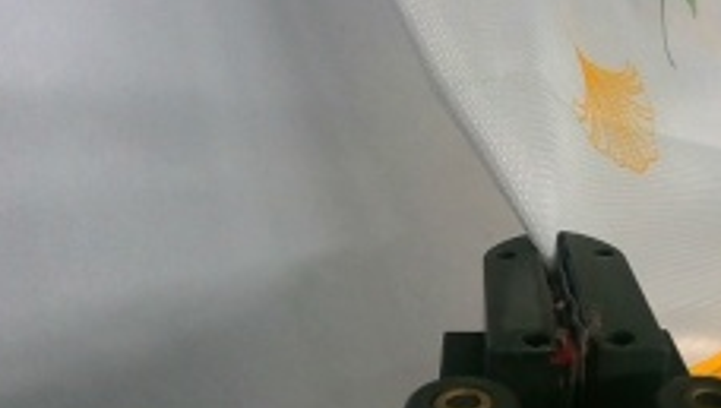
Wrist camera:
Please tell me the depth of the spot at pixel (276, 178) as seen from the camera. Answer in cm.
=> 15.8
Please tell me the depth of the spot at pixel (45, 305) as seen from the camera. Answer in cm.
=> 12.3
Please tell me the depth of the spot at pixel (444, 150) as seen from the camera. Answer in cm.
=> 19.1
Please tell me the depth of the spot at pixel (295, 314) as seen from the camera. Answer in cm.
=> 14.6
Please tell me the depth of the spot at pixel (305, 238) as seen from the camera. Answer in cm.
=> 15.5
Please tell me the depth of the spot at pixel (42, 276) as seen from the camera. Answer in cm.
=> 12.5
